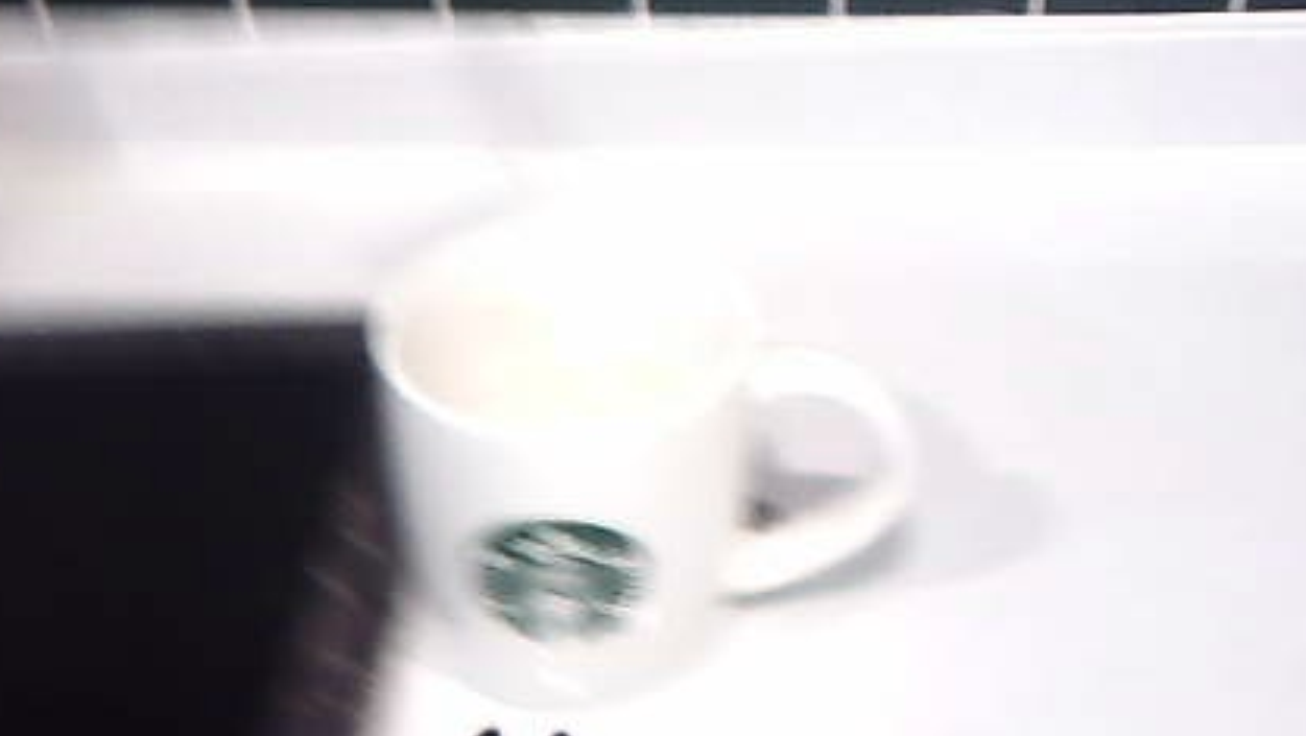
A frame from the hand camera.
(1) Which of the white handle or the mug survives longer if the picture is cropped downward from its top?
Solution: the white handle
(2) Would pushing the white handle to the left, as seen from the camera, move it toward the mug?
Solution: yes
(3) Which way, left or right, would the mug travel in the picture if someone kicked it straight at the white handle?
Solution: right
